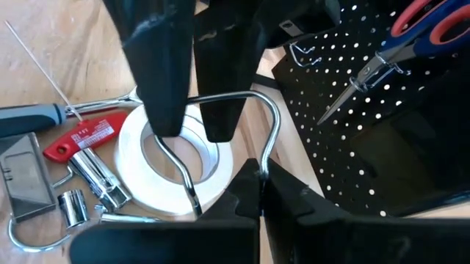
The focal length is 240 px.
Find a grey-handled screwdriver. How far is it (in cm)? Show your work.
Pixel: (33, 113)
Endpoints: (30, 105), (34, 131)
Size in the image = √((34 - 30)² + (131 - 105)²) = 26 px
Real size ≈ 2.2 cm
Distance = focal length · real size / size in the image = 240 · 2.2 / 26 = 20.3 cm
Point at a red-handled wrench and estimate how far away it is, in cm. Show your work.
Pixel: (84, 136)
Endpoints: (79, 121), (91, 147)
Size in the image = √((91 - 79)² + (147 - 121)²) = 29 px
Real size ≈ 2.6 cm
Distance = focal length · real size / size in the image = 240 · 2.6 / 29 = 21.5 cm
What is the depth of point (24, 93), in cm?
21.5
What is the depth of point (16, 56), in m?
0.230
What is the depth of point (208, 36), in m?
0.116
